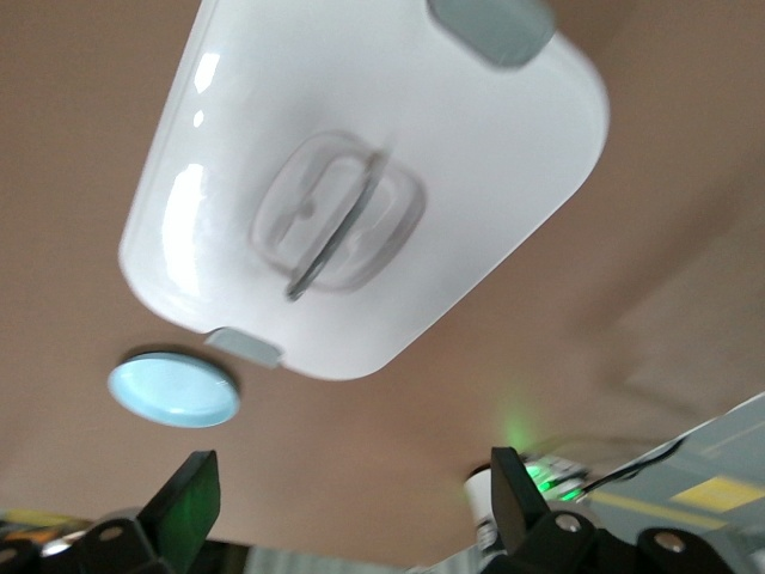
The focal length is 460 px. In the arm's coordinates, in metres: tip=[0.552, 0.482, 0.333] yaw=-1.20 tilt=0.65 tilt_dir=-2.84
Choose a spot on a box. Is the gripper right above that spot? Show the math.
Box: pixel (359, 181)
Where the gripper would land: (379, 182)
Error right in the picture ≈ -0.013 m
Error up in the picture ≈ 0.002 m
Picture right, in the arm's axes = (cos(yaw), sin(yaw)) = (cos(-1.20), sin(-1.20)) = (0.362, -0.932)
Picture up, in the arm's axes = (-sin(yaw), cos(yaw)) = (0.932, 0.362)
Move = error right * picture right + error up * picture up = -0.013 * (0.362, -0.932) + 0.002 * (0.932, 0.362) = (-0.003, 0.013) m
New position = tip + move = (0.552, 0.482) + (-0.003, 0.013) = (0.549, 0.495) m
Distance to move = sqrt((-0.003)^2 + 0.013^2) = 0.013 m
Lined up (within 0.02 m)? 0.013 < 0.02, so yes
